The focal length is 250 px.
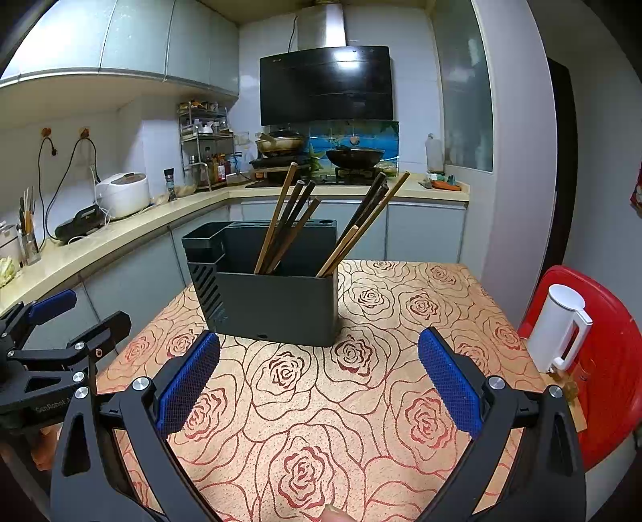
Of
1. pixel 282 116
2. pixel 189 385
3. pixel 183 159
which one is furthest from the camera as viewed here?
pixel 282 116

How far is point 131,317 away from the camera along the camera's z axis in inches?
25.26

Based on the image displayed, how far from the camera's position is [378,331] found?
360mm

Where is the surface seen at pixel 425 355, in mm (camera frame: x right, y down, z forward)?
(50, 42, 101)

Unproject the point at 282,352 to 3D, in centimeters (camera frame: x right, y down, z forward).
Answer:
(-5.0, 12.5, 33.0)

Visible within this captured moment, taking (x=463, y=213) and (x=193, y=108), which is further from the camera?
(x=193, y=108)

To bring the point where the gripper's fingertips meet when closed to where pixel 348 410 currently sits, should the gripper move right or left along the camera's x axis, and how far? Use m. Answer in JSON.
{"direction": "right", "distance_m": 0.032}

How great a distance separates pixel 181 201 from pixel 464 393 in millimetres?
1265

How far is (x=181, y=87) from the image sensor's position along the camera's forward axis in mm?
953

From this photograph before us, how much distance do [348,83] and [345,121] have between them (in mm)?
266

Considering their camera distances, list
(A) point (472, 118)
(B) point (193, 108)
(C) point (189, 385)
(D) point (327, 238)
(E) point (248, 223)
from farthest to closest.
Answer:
(B) point (193, 108)
(A) point (472, 118)
(E) point (248, 223)
(D) point (327, 238)
(C) point (189, 385)

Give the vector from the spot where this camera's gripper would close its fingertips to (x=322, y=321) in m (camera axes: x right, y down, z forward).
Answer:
(0.004, 0.038, 0.187)

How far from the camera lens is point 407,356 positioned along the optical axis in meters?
0.306

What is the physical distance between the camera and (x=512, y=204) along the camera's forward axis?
67.3 centimetres

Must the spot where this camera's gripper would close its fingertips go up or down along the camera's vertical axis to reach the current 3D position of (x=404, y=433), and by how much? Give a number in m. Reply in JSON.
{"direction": "down", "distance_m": 0.140}

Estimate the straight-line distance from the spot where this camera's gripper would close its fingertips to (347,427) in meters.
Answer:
0.165

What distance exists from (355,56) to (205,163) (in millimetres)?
1122

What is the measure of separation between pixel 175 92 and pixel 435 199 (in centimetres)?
151.7

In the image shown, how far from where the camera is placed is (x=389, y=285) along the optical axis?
0.481m

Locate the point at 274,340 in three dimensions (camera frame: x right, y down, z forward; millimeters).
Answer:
(-65, 113, 348)

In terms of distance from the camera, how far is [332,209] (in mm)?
1124

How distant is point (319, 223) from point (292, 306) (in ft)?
0.369

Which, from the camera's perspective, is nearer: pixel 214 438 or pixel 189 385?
pixel 189 385

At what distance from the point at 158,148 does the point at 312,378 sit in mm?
1410

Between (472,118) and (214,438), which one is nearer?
(214,438)

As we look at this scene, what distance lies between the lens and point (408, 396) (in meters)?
0.245

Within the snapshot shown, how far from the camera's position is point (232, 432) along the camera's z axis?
209 mm
